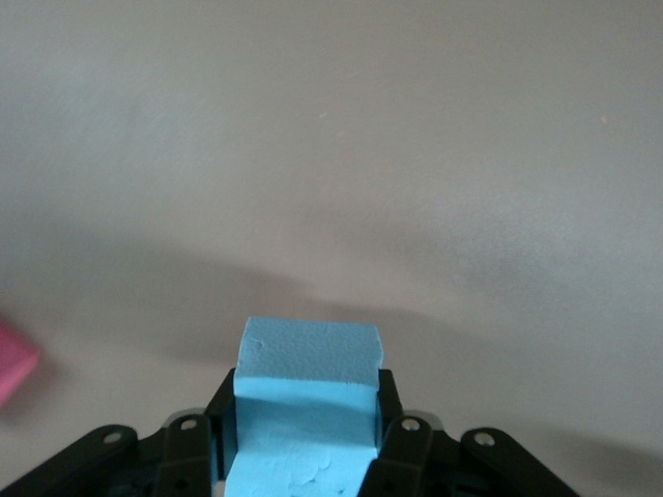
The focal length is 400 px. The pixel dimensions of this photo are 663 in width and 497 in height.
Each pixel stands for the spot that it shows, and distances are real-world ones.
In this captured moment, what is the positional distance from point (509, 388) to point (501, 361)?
0.021 metres

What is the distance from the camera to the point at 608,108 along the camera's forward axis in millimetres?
248

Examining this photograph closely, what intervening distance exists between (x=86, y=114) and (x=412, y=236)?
0.210 meters

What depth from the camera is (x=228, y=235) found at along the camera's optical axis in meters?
0.251

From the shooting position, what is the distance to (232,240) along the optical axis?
0.251 m

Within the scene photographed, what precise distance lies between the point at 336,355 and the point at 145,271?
0.525ft

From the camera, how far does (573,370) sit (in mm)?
276

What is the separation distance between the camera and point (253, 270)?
25.5 cm

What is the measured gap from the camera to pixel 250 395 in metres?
0.136

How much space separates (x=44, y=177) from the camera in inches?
9.47

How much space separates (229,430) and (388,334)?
0.496 feet

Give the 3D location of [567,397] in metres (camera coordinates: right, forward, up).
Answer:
(0.163, 0.280, -0.101)

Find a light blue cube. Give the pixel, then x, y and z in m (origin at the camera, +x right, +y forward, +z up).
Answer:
(306, 399), at (-0.010, 0.136, -0.050)

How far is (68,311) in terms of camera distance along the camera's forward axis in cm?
25.4

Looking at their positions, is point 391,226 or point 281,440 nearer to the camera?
point 281,440

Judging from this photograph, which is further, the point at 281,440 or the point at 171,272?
the point at 171,272

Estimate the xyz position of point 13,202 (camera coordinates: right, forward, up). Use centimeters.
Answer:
(-19.5, 24.2, 3.1)

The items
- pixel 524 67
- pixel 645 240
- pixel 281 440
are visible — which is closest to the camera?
pixel 281 440
